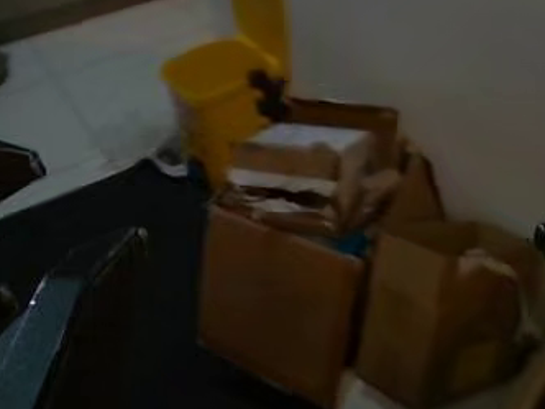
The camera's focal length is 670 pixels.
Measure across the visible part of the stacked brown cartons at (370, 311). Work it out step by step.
Actual span ≈ 33.8 cm
Opposite edges: (319, 403), (438, 189)
Span in the image = √((438 − 319)² + (403 − 189)²) = 245 px
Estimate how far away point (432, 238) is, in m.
0.81
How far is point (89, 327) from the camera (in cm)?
8.2
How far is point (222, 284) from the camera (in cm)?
88.7
